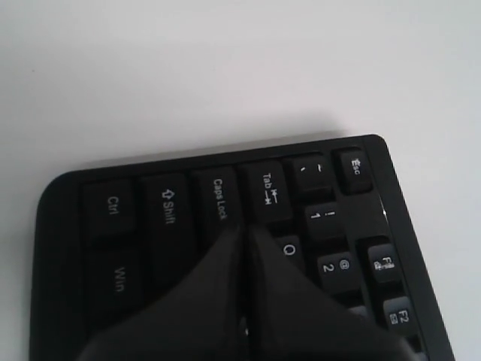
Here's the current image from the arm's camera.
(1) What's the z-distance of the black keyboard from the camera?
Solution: 5.0 inches
